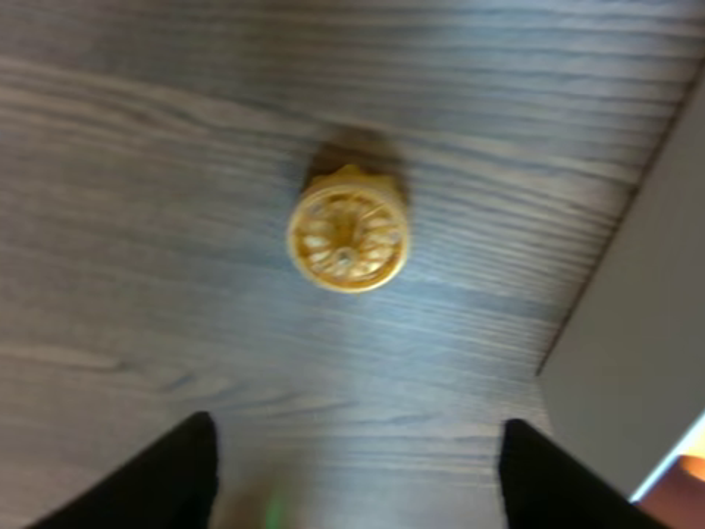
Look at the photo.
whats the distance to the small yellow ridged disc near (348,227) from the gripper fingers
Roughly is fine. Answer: 11 centimeters
